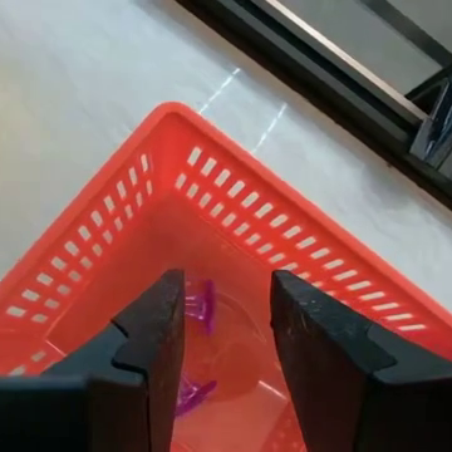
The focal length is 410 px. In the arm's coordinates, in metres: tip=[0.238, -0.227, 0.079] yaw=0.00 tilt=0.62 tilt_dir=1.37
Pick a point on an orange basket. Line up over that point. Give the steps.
Orange basket: pixel (182, 206)
Going straight down, the gripper lands at: (197, 309)
Error right in the picture ≈ -0.007 m
Error up in the picture ≈ 0.047 m
Picture right, in the arm's axes = (cos(yaw), sin(yaw)) = (cos(0.00), sin(0.00)) = (1.000, 0.000)
Picture up, in the arm's axes = (-sin(yaw), cos(yaw)) = (0.000, 1.000)
Move = error right · picture right + error up · picture up = -0.007 · (1.000, 0.000) + 0.047 · (0.000, 1.000) = (-0.007, 0.047) m
New position = tip + move = (0.238, -0.227) + (-0.007, 0.047) = (0.231, -0.180) m
Length of the move = √((-0.007)² + 0.047²) = 0.048 m
Lined up to begin with (within 0.02 m)? 0.048 ≥ 0.02, so no
